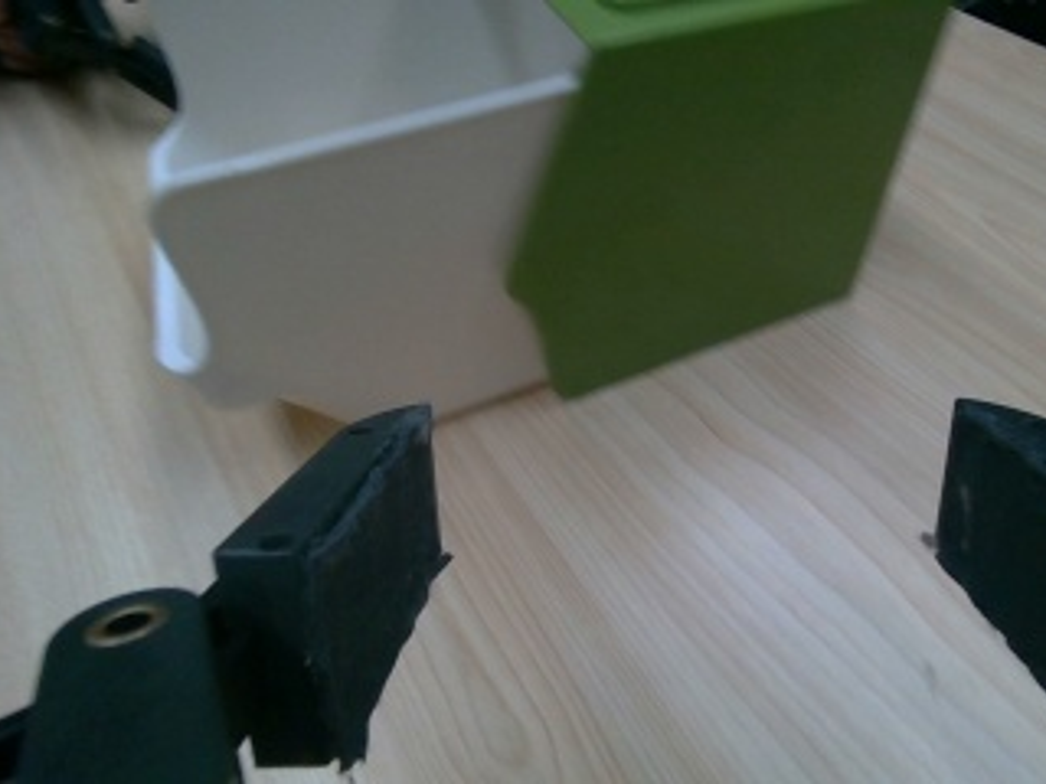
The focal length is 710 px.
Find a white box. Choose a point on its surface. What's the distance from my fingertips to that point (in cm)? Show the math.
Where the fingertips would meet: pixel (685, 433), depth ≈ 11.2 cm
White box: pixel (348, 279), depth ≈ 19.1 cm
Ahead = object depth - fingertip depth = 19.1 - 11.2 = 7.9 cm
Right of the fingertips ≈ -8.5 cm
Down from the fingertips ≈ -3.7 cm
Distance = √(ahead² + right² + down²) = √(7.9² + (-8.5)² + (-3.7)²) = 12.2 cm
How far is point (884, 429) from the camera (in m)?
0.257
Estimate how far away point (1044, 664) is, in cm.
7.7
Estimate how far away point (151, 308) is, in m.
0.284
